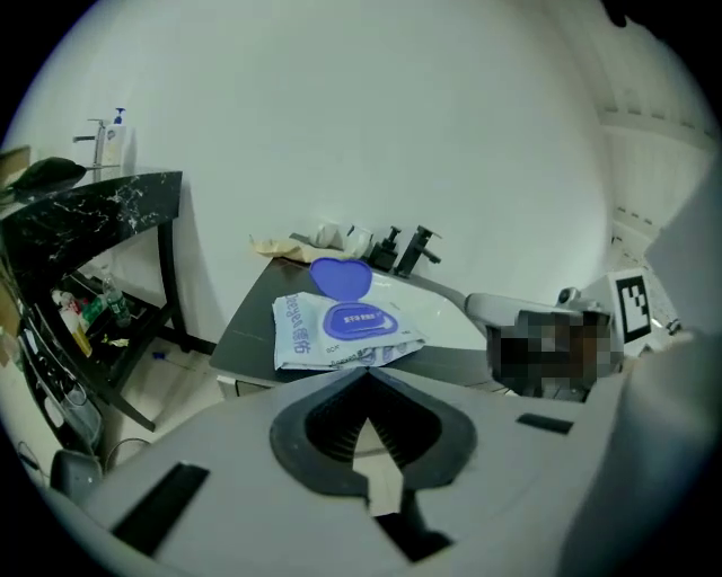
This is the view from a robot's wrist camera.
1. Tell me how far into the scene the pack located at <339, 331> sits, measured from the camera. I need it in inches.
Around 7.8 in.
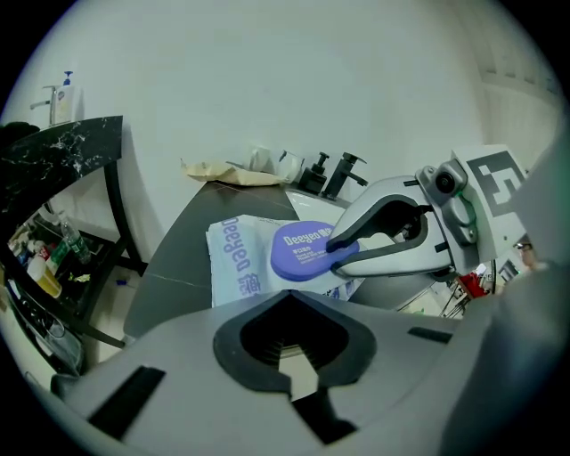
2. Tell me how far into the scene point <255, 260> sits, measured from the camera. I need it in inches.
Around 4.1 in.
